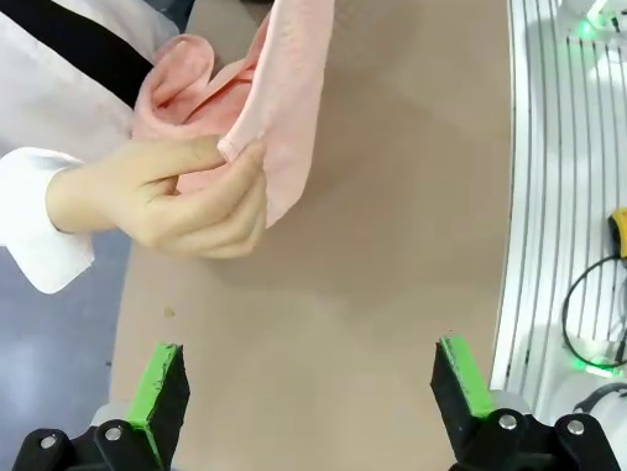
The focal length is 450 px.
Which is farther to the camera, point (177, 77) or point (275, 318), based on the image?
point (177, 77)

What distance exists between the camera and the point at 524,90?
75.9cm

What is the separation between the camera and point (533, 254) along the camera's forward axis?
71.1 cm

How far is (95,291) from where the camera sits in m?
1.770

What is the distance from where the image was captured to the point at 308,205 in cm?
67.2

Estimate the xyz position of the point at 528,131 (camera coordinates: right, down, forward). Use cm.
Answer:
(39.6, -18.9, 74.6)

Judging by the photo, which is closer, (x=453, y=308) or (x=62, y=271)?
(x=62, y=271)

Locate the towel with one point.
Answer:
[291,84]

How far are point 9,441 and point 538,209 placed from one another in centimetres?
252.4

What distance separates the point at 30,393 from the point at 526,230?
7.193 ft

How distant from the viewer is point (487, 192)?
24.11 inches

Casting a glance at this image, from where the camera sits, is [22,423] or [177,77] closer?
[177,77]

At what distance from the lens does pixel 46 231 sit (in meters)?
0.339

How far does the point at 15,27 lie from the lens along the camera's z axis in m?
0.453

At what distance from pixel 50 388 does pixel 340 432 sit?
1771 mm

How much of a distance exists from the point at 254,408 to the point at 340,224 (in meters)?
0.306

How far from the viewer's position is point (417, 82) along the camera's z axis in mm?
665

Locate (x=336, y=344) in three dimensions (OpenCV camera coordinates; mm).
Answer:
(33, 155, 627)
